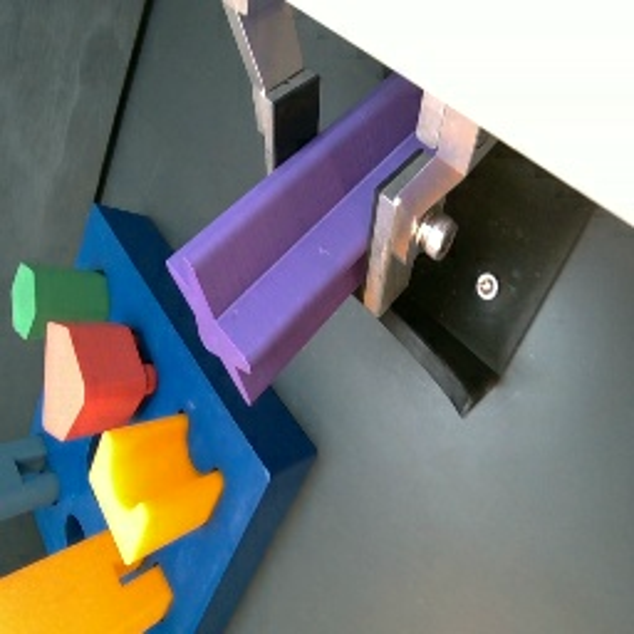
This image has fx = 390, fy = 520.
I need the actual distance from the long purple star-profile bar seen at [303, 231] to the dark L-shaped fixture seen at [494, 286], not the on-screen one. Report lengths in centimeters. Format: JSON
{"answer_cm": 10.3}
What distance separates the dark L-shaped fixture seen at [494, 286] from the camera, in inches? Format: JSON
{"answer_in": 7.2}
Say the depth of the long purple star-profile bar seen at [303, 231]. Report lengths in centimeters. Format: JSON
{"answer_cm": 13.2}
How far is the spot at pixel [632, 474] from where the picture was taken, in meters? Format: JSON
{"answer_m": 0.165}
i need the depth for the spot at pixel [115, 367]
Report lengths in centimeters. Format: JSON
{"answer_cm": 24.1}
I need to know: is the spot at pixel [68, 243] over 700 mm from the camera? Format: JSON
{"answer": false}
